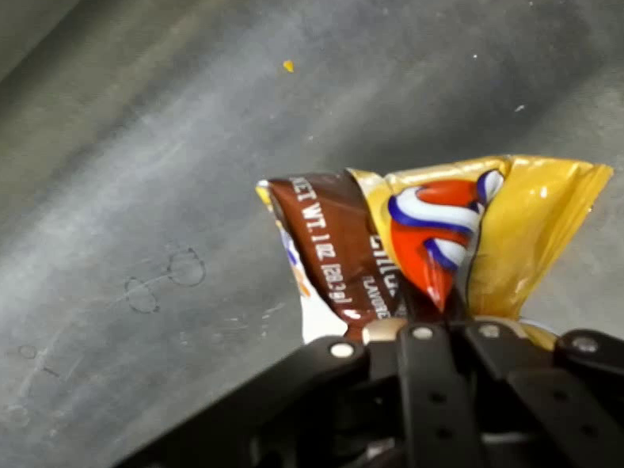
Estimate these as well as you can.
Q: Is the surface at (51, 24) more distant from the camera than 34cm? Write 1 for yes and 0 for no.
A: 0
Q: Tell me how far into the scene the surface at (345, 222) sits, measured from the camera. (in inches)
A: Maybe 6.0in.
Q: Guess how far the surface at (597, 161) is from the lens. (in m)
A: Close to 0.239m.
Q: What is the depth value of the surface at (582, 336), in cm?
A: 12.0cm or so.
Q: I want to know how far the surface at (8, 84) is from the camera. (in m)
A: About 0.202m from the camera.
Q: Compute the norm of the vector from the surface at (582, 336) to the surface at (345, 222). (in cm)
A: That's roughly 6.3cm.
